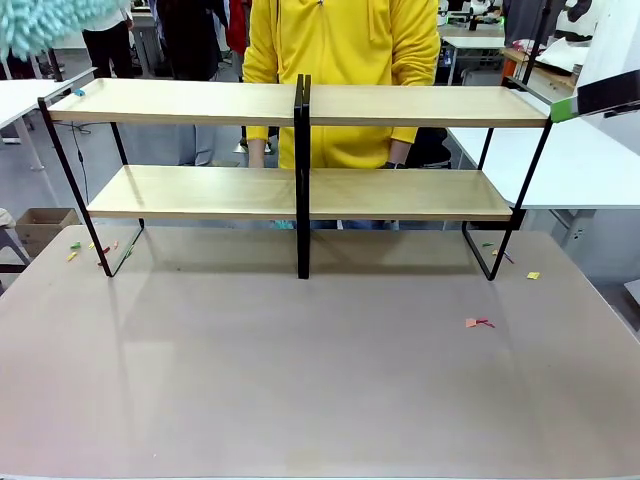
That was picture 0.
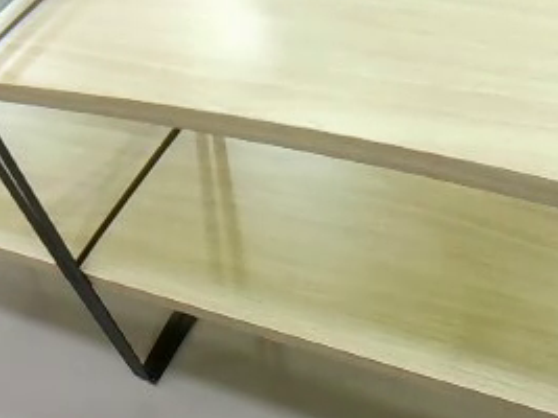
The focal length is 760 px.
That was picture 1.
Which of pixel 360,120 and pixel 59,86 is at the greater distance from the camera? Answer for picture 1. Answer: pixel 59,86
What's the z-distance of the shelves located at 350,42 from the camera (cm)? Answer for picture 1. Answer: 35.6cm
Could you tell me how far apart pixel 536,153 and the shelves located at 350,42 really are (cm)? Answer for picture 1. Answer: 11.3cm
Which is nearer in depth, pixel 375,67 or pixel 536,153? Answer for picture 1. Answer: pixel 536,153
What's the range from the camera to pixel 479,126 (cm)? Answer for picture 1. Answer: 30.2cm
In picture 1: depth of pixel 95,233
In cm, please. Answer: 57.2cm
